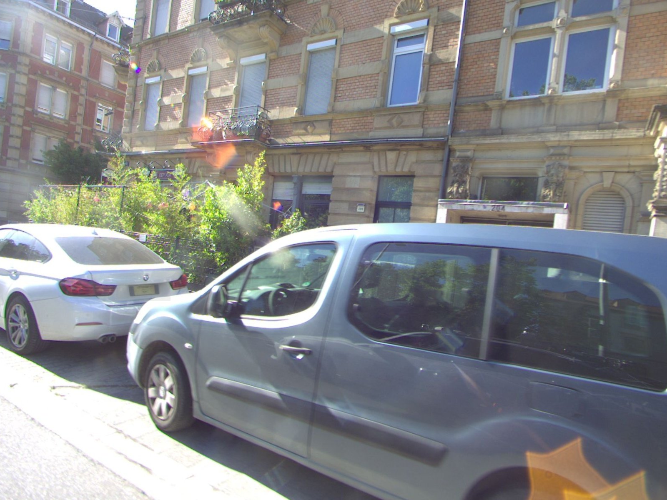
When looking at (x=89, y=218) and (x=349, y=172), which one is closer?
(x=349, y=172)

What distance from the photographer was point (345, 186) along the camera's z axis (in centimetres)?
1156

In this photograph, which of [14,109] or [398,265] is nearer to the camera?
[398,265]

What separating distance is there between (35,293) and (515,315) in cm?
482

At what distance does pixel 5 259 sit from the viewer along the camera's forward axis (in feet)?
16.0

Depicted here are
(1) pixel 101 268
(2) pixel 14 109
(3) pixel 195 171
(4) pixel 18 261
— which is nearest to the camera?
(1) pixel 101 268

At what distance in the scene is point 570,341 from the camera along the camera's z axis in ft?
7.28

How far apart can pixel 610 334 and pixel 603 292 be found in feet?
0.77

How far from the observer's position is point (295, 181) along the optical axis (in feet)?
41.5

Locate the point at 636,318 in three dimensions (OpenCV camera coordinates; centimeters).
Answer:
(169, 37, 230)

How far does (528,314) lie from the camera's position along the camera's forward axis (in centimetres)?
192

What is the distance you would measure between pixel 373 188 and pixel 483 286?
30.7 feet

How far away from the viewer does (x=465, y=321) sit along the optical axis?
2070 millimetres

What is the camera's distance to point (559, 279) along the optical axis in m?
2.12

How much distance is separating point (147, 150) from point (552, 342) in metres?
17.4

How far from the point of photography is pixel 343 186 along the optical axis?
11605 mm

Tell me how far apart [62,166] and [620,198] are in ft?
103

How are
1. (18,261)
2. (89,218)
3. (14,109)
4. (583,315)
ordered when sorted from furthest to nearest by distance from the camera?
(14,109)
(89,218)
(18,261)
(583,315)

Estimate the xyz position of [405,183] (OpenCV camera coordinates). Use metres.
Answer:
(1.92, -1.72, 11.08)

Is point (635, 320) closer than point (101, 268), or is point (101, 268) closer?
point (635, 320)

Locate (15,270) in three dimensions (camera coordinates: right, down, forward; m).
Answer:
(-3.68, 0.23, 4.73)

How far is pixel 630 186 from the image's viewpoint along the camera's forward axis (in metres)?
8.22

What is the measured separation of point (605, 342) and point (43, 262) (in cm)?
532
